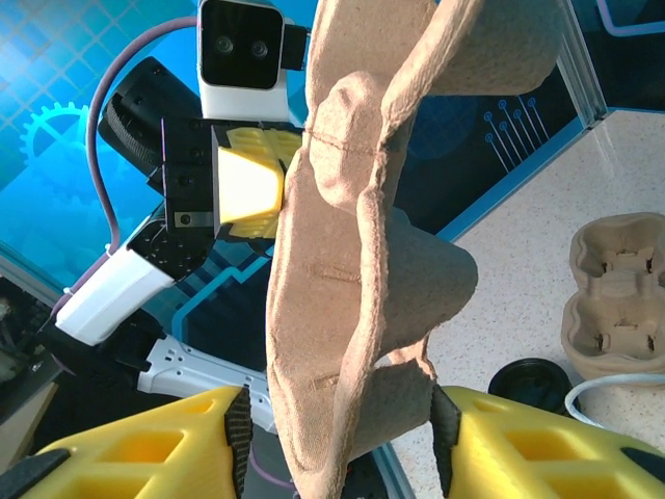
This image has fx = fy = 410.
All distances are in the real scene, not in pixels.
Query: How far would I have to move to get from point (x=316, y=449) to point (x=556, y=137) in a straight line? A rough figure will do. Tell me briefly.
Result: The distance is about 94 cm.
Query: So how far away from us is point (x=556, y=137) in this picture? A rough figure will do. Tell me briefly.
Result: 86 cm from the camera.
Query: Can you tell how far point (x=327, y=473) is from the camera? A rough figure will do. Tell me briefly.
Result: Its depth is about 10 cm.
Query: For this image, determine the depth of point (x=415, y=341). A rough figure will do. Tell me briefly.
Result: The camera is 11 cm from point (x=415, y=341).
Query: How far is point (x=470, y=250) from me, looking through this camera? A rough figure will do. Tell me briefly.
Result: The camera is 77 cm from point (x=470, y=250).
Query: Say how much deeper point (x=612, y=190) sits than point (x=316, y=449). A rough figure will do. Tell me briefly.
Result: My estimate is 53 cm.
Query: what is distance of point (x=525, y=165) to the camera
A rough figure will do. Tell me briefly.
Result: 86 cm.
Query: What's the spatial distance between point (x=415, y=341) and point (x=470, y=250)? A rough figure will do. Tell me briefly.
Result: Straight line: 70 cm.
